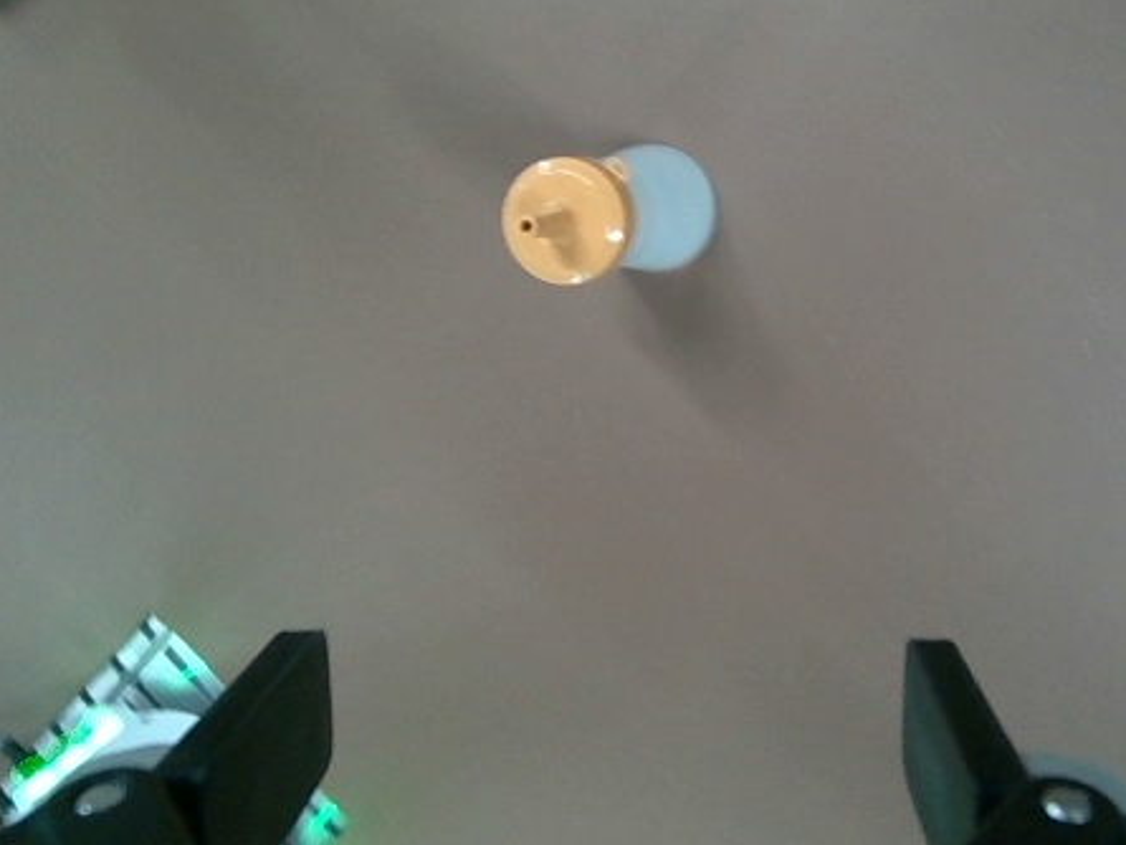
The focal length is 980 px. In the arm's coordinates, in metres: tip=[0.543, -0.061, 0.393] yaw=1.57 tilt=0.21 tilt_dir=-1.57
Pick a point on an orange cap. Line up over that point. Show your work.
Orange cap: pixel (568, 208)
Going straight down, the gripper lands at: (809, 326)
Error right in the image: about -0.085 m
Error up in the image: about 0.071 m
Image right, in the arm's axes = (cos(yaw), sin(yaw)) = (cos(1.57), sin(1.57)) = (0.001, 1.000)
Image up, in the arm's axes = (-sin(yaw), cos(yaw)) = (-1.000, 0.001)
Move = error right * image right + error up * image up = -0.085 * (0.001, 1.000) + 0.071 * (-1.000, 0.001) = (-0.071, -0.085) m
New position = tip + move = (0.543, -0.061) + (-0.071, -0.085) = (0.472, -0.146) m
Length of the move = sqrt((-0.071)^2 + (-0.085)^2) = 0.111 m
Lined up before the move (within 0.02 m)? 0.111 >= 0.02, so no
